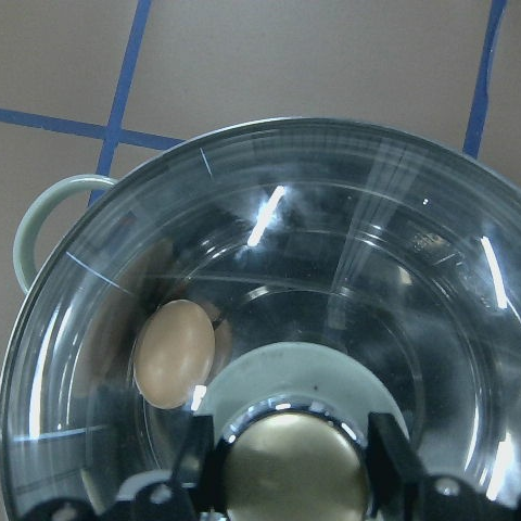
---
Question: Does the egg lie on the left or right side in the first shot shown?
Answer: left

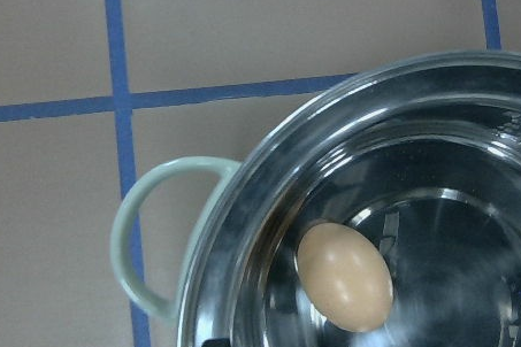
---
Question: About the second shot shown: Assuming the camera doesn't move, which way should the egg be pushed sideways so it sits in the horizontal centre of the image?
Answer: left

